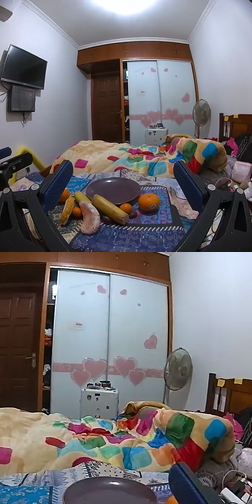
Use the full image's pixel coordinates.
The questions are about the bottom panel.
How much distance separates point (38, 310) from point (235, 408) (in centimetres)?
258.7

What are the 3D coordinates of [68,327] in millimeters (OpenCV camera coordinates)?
(-608, -574, 2207)

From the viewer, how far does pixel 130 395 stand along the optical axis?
95.76 inches

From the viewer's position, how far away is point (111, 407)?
1.97 meters

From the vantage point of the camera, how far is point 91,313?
227.5cm

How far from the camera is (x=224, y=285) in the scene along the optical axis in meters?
1.67

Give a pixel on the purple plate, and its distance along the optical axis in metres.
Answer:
(109, 498), 0.395 metres

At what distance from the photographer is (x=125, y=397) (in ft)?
7.91

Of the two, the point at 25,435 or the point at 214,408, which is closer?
the point at 25,435

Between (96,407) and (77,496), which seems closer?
(77,496)

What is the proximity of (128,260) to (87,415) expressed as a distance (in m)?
1.95

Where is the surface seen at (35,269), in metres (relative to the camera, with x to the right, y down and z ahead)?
(-1.023, -1.371, 2.140)

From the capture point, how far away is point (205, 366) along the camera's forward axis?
1.99 m

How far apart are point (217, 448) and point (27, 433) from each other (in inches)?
33.18

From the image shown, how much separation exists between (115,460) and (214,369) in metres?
1.50

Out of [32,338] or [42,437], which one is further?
[32,338]

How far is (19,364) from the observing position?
253.3 cm

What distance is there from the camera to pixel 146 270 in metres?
2.44
